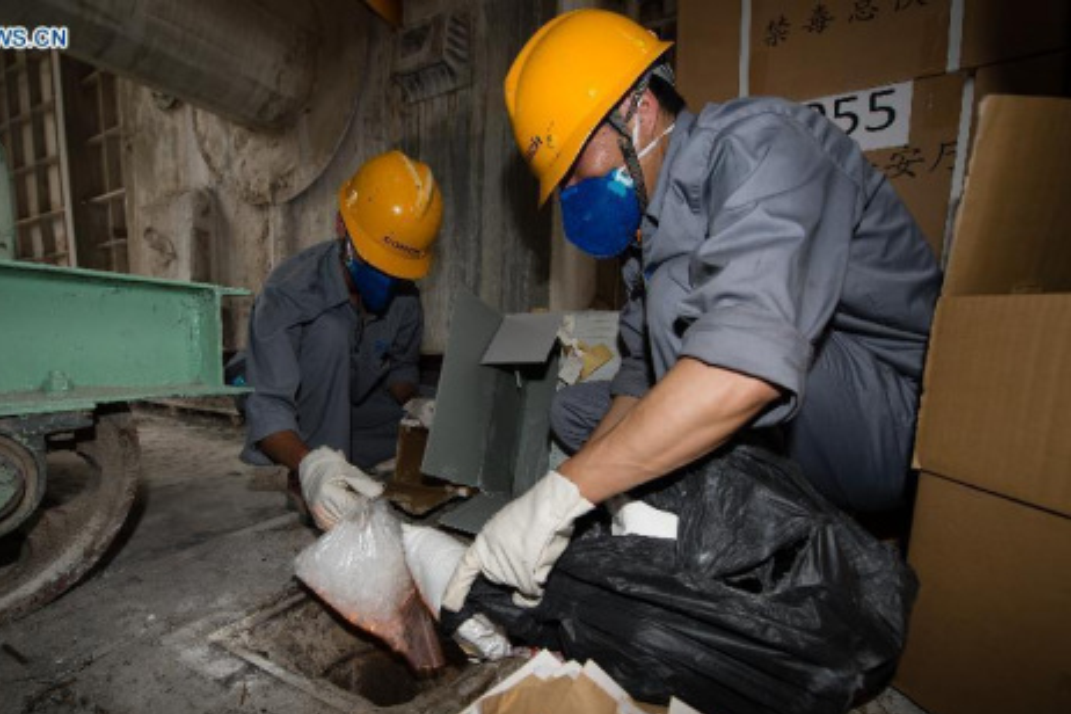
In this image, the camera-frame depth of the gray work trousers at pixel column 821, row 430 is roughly 94.0 cm.
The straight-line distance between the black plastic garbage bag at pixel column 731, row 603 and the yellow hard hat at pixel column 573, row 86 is 71.8 cm.
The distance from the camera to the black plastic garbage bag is 73.2 cm.
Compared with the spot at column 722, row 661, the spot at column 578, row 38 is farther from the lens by 17.1 cm.
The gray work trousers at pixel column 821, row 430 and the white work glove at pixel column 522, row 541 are 48.9 cm apart.
